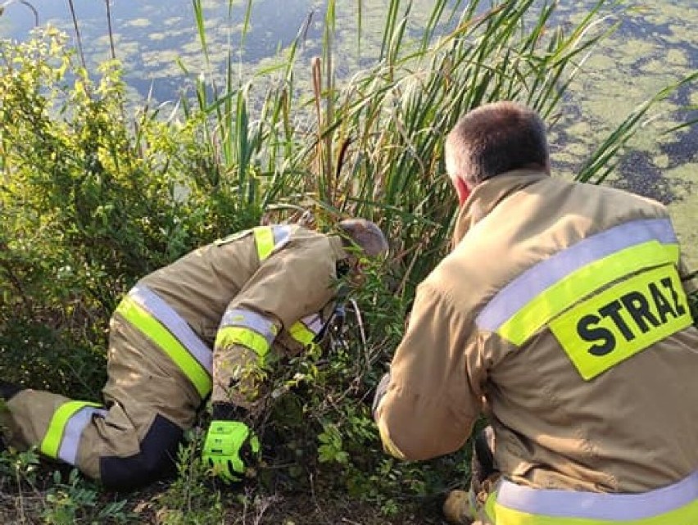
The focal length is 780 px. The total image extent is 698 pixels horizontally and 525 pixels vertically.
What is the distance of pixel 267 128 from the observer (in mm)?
3480

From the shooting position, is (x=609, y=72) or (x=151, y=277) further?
(x=609, y=72)

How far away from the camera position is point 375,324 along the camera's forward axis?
98.0 inches

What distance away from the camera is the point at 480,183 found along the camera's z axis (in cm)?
185

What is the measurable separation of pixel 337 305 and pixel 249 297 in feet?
1.06

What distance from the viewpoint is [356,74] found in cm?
320

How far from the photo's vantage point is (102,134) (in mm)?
2584

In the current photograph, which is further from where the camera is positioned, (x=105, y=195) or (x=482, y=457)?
(x=105, y=195)

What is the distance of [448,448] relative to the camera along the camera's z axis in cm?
187

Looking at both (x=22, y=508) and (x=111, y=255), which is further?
(x=111, y=255)

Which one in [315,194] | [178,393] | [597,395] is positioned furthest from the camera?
[315,194]

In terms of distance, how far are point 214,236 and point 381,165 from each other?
2.42ft

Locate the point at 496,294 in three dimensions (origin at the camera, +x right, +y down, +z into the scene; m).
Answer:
(0.30, 0.07, 1.59)

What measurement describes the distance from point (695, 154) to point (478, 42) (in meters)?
4.06

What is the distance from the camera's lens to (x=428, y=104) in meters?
3.07

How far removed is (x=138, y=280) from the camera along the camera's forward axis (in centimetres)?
266

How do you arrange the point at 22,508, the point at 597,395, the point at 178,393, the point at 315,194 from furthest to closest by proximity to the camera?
the point at 315,194 → the point at 178,393 → the point at 22,508 → the point at 597,395

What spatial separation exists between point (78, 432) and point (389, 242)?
1.38 m

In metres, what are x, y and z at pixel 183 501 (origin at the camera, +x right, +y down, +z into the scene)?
(-0.43, 0.62, 2.00)

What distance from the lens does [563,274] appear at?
1591 mm

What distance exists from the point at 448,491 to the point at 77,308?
4.60ft

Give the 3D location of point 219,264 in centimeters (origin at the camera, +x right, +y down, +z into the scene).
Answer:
(-43, 1, 260)

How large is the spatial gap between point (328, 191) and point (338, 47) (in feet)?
13.7
